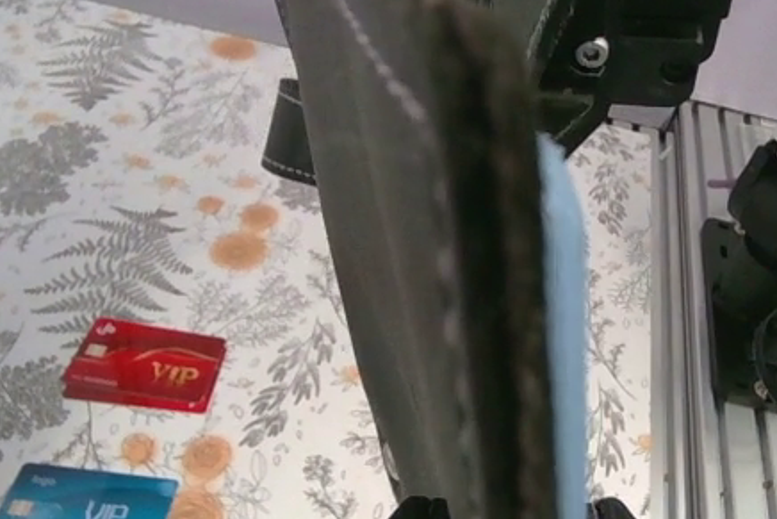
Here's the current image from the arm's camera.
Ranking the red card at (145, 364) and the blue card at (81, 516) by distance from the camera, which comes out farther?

the red card

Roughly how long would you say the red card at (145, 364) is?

approx. 88 mm

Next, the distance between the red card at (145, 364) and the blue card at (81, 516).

approx. 103 mm

